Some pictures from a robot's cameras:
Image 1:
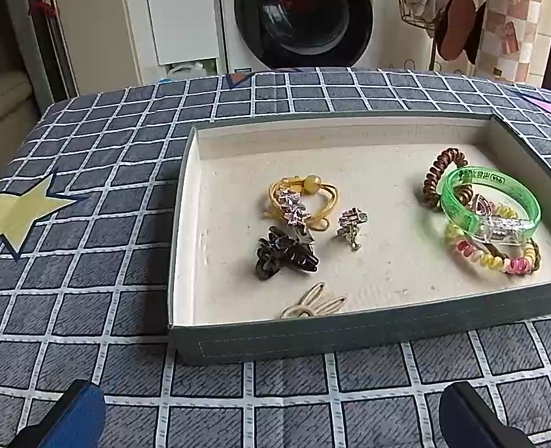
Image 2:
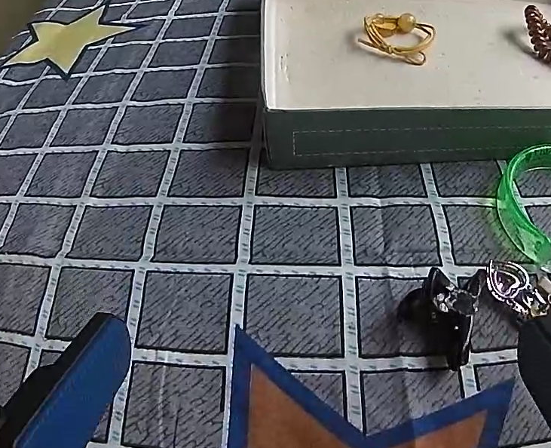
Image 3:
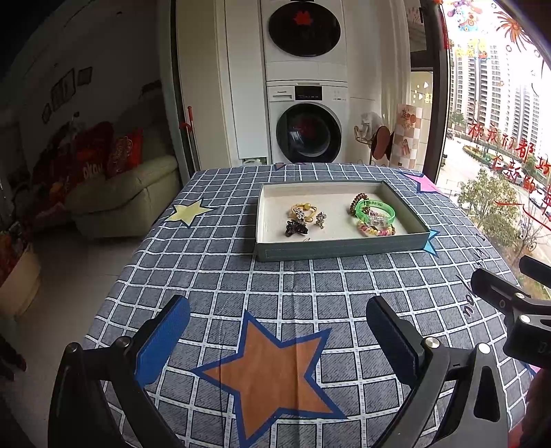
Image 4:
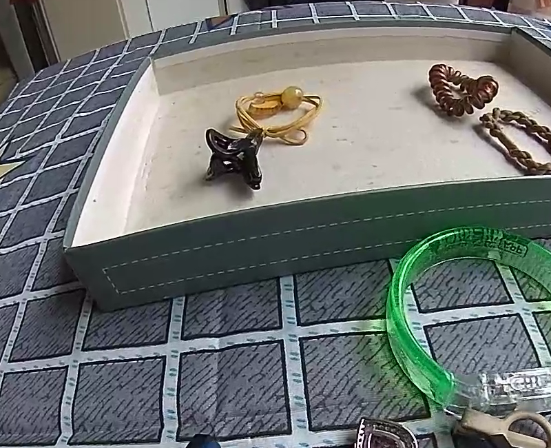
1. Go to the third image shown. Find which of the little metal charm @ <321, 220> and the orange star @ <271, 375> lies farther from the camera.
little metal charm
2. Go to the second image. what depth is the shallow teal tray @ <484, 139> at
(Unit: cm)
20.9
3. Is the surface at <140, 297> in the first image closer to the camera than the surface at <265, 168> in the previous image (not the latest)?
yes
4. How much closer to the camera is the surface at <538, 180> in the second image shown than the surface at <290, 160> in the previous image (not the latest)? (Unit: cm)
131.4
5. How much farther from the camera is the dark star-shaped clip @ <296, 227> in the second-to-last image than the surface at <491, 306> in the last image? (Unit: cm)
21.7
